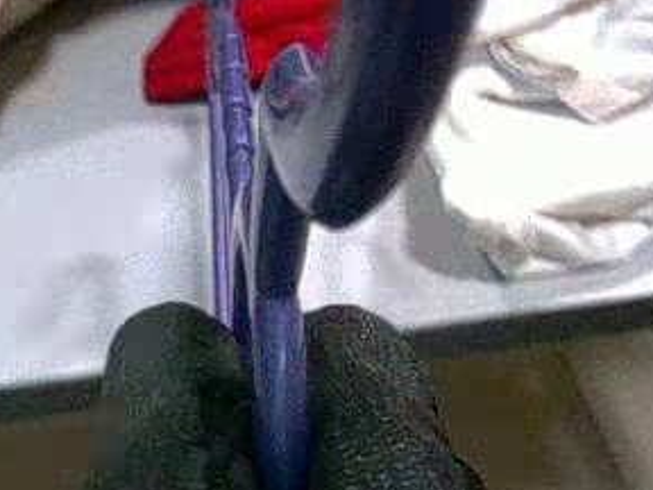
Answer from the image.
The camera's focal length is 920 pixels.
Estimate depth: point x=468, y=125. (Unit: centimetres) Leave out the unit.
27
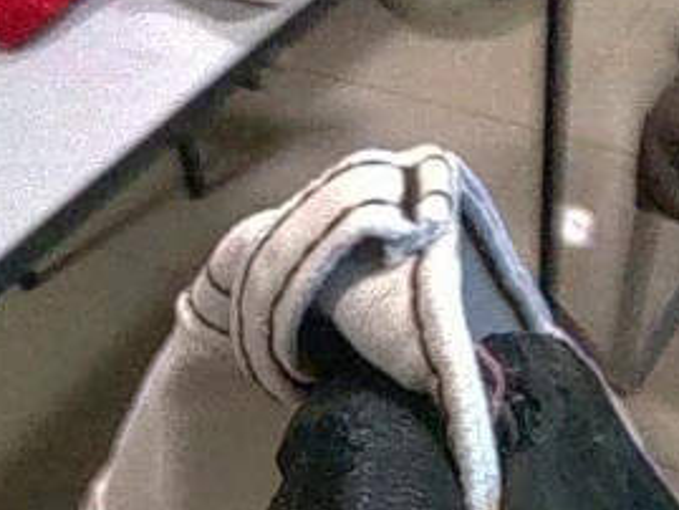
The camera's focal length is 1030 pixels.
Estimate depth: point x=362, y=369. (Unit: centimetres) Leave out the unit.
8
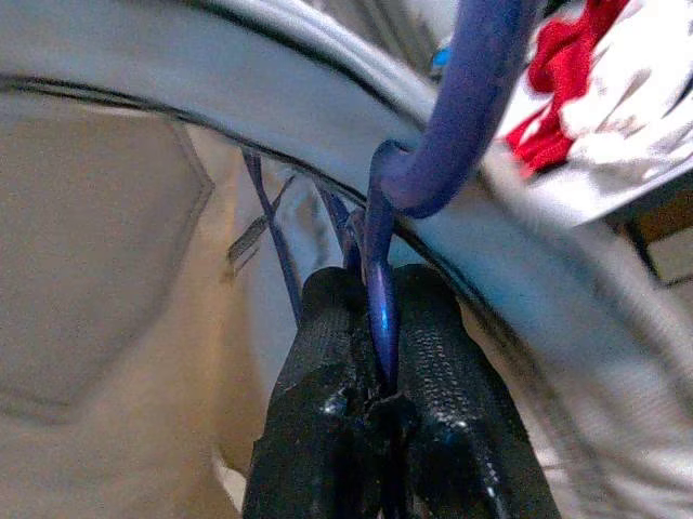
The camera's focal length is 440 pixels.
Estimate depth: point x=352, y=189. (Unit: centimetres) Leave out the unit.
9
